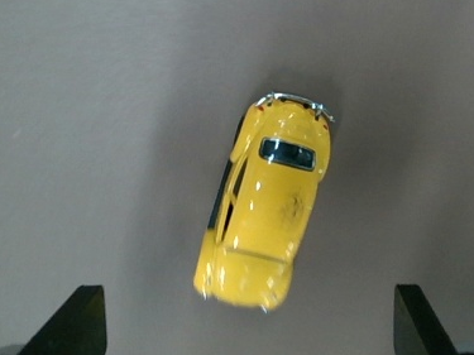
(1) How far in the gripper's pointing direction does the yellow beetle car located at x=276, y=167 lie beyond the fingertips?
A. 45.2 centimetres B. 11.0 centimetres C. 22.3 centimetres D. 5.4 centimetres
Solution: D.
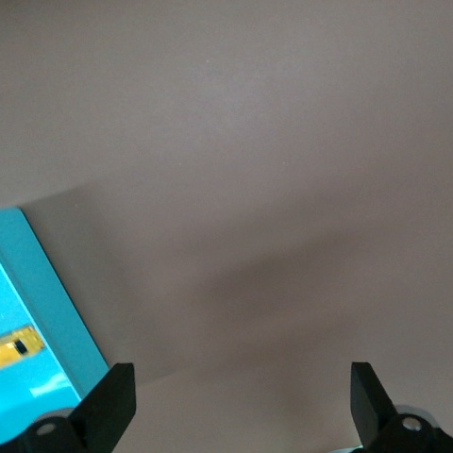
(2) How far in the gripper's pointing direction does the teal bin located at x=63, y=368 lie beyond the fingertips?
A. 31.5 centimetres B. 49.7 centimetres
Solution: A.
